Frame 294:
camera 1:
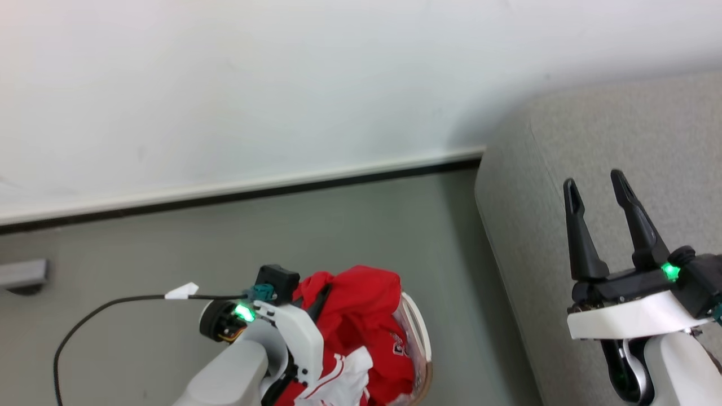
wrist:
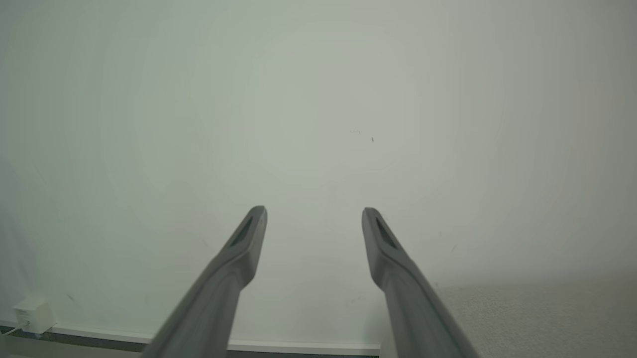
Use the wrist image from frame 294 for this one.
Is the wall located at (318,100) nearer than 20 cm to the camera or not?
No

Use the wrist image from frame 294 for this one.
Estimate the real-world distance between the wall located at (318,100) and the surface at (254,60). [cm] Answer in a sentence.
The vector from the wall located at (318,100) to the surface at (254,60) has a length of 14.6 cm.

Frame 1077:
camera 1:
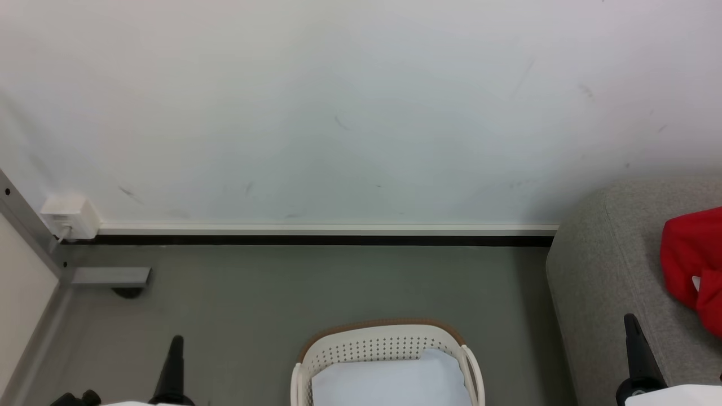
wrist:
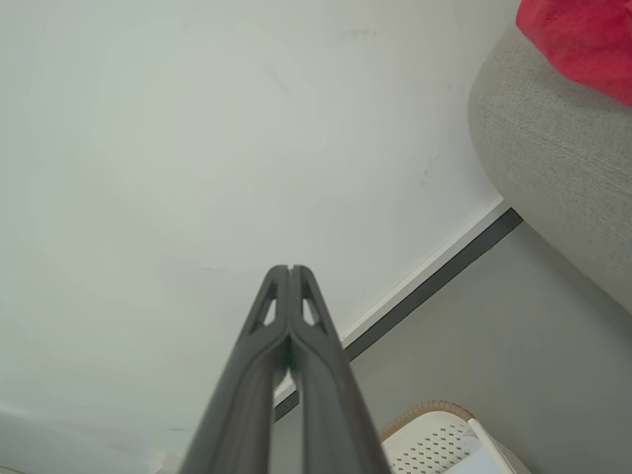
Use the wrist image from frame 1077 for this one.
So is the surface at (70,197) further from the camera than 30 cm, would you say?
Yes

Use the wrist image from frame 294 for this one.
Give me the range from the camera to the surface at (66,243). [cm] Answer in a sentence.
The distance from the camera to the surface at (66,243) comes out to 63.5 cm.

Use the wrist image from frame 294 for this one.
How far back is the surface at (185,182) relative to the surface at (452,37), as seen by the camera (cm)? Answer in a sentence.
The distance from the camera to the surface at (185,182) exceeds that to the surface at (452,37) by 13.0 cm.

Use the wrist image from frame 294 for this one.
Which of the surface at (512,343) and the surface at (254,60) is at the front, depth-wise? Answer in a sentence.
Looking at the surface at (512,343) and the surface at (254,60), what sits nearer the lens is the surface at (512,343).

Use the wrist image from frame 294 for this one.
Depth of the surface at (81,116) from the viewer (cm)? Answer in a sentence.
The distance from the camera to the surface at (81,116) comes out to 53.4 cm.

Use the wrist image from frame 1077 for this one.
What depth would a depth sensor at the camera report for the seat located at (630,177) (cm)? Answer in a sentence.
The estimated depth of the seat located at (630,177) from the camera is 22.1 cm.

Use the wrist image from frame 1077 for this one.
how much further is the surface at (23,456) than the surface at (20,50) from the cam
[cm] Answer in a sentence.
Relative to the camera, the surface at (23,456) is deeper than the surface at (20,50) by 43.5 cm.

